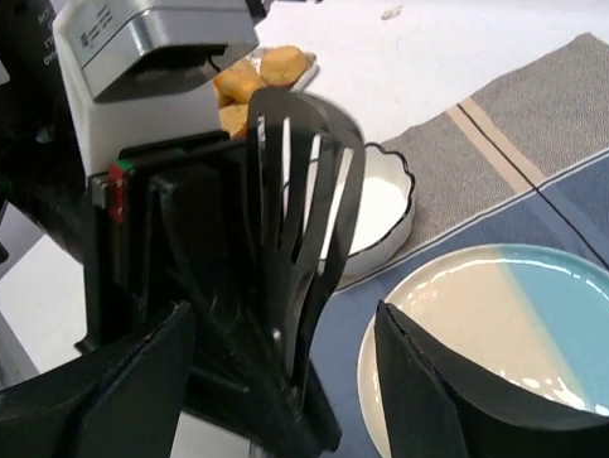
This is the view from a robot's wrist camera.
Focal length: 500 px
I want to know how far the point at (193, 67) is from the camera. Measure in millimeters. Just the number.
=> 155
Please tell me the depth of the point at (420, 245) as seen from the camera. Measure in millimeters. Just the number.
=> 444
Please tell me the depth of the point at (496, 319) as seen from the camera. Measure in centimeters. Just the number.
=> 37.1
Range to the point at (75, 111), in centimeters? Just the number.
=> 15.9
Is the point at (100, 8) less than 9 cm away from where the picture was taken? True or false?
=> False.
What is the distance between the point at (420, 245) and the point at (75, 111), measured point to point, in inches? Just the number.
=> 13.4
